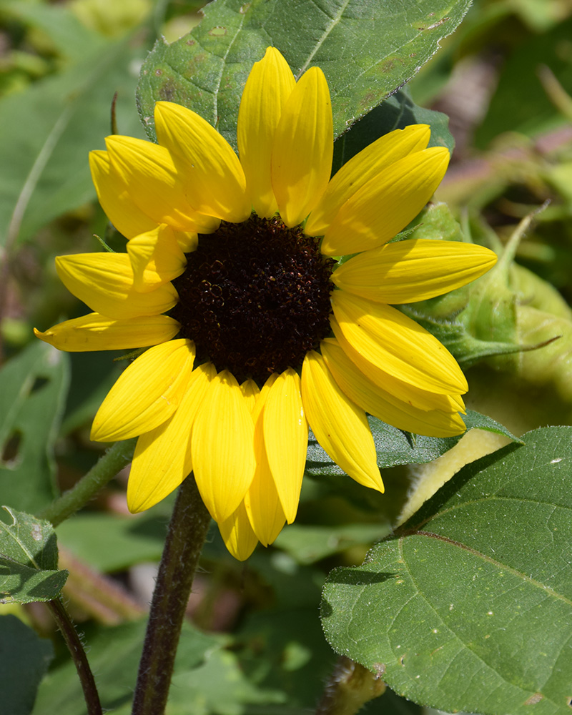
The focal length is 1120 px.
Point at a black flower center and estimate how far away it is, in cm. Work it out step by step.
Position in the image: (255, 297)
Endpoints: (215, 366), (295, 229)
Size in the image = sqrt((295 - 215)^2 + (366 - 229)^2) = 159 px
True size: about 3.4 cm
Distance from the camera = focal length * true size / size in the image = 1120 * 3.4 / 159 = 23.9 cm
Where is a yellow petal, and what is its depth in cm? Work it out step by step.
Position in the image: (262, 126)
Endpoints: (257, 213), (269, 47)
Size in the image = sqrt((269 - 257)^2 + (213 - 47)^2) = 166 px
True size: about 3.2 cm
Distance from the camera = focal length * true size / size in the image = 1120 * 3.2 / 166 = 21.6 cm
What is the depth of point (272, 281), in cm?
23.6
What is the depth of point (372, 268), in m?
0.225
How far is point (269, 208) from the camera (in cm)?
23.2
